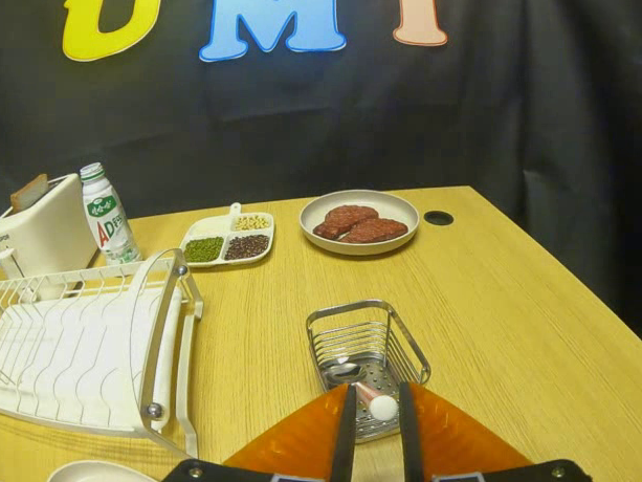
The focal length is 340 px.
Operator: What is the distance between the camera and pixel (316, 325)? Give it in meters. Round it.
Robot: Somewhere near 0.39m.
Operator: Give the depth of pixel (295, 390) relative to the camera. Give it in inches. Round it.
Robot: Looks like 12in.
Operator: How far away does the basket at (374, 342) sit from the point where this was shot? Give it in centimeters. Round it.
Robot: Close to 30cm.
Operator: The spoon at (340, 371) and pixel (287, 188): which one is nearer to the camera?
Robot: Closer: the spoon at (340, 371)
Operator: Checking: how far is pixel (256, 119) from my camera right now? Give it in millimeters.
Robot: Around 781mm.
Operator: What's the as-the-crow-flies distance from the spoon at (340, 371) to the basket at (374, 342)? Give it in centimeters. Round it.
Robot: Estimated: 4cm.
